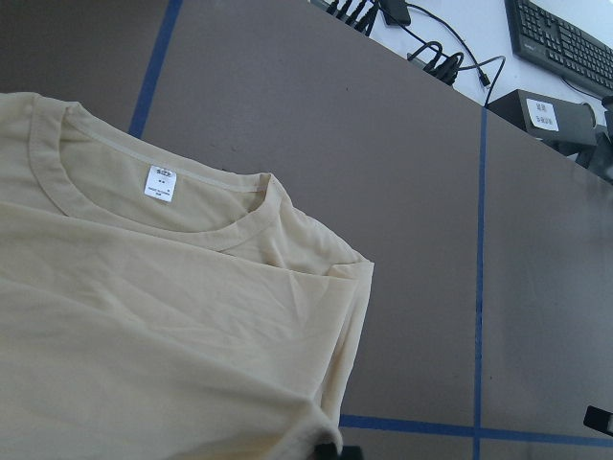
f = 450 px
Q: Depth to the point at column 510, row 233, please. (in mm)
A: Approximately 574 mm.
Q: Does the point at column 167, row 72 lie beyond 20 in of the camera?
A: No.
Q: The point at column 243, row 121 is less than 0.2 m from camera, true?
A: No.
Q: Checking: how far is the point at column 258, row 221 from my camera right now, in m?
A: Approximately 0.37 m.
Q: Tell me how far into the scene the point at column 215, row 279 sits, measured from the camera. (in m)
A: Approximately 0.35 m.
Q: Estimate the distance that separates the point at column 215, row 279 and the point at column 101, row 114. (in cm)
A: Approximately 15 cm.
